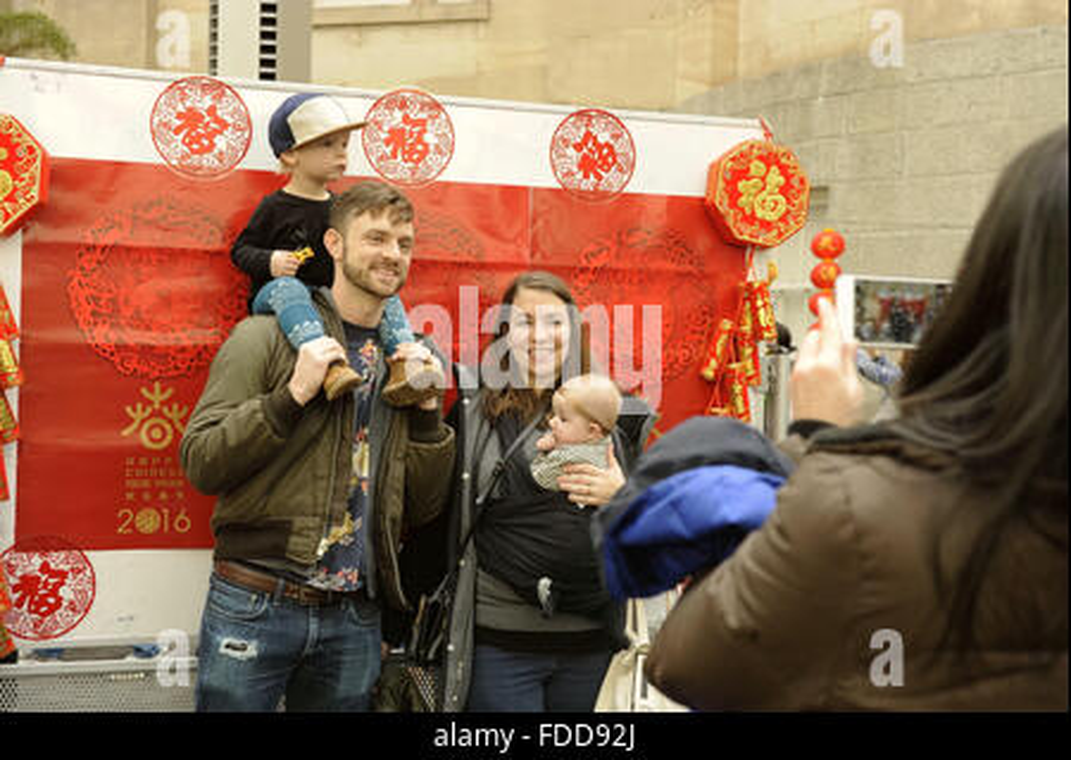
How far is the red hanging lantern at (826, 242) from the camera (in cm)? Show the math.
Opposite edges: (810, 244), (845, 244)
Real span ≈ 10.5 cm
Apparent span = 845 - 810 = 35 px
Focal length ≈ 1130 px
Depth = focal length × real span / apparent span = 1130 × 10.5 / 35 = 339.0 cm
